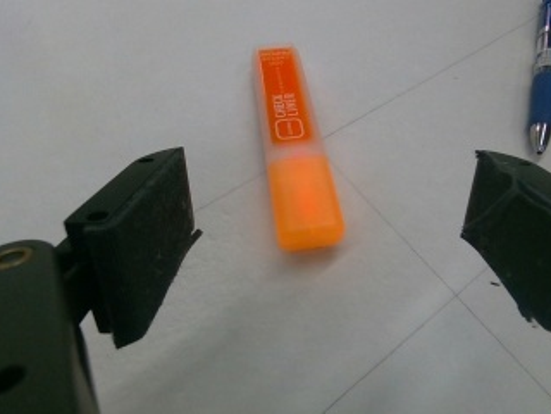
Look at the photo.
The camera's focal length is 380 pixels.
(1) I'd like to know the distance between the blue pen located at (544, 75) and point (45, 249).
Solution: 23.3 centimetres
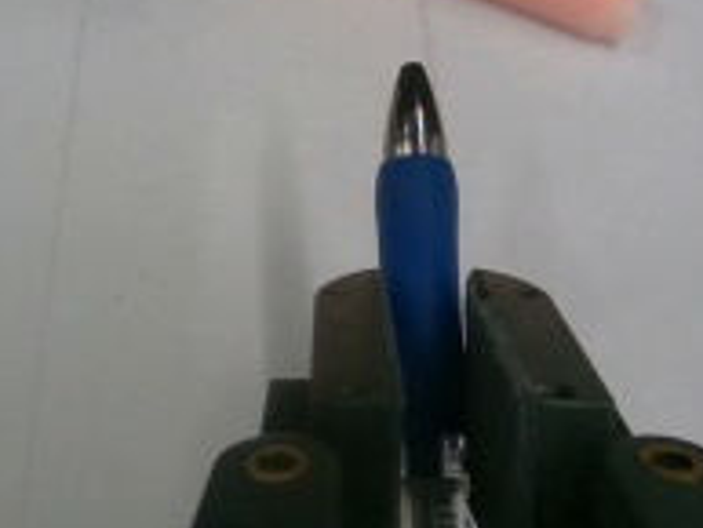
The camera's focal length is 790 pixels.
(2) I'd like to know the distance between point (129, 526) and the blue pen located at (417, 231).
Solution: 9.6 centimetres
